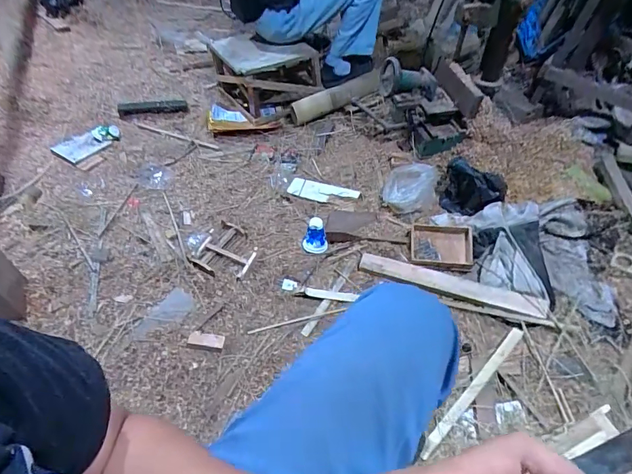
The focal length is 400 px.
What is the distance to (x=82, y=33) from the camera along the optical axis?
1.871 metres

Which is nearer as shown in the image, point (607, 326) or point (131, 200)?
point (607, 326)

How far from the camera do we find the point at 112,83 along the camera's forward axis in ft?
5.082

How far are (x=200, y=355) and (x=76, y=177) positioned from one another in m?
0.748

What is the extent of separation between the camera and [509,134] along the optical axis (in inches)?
50.77

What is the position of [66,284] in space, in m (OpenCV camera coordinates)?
(-0.625, 0.119, 1.002)

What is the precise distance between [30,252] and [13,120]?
0.632m

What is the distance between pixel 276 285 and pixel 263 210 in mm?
280

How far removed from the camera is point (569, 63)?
68.12 inches

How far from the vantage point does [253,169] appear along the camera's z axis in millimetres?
1338

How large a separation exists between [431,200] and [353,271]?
1.088 ft

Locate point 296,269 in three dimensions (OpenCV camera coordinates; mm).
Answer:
(-53, 88, 1070)

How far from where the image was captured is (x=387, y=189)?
120.8 centimetres

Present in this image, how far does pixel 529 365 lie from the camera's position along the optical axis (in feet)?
2.950

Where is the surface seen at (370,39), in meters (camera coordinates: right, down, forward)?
(0.226, -0.823, 1.671)

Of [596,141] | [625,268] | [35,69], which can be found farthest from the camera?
[35,69]

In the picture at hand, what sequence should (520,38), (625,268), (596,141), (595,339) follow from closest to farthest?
(595,339) < (625,268) < (596,141) < (520,38)

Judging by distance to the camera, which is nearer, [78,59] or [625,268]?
[625,268]

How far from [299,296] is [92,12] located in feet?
5.785

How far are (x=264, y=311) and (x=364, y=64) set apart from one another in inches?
40.76

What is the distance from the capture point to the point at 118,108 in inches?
57.21

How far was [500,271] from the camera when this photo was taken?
3.329ft

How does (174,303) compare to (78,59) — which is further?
(78,59)
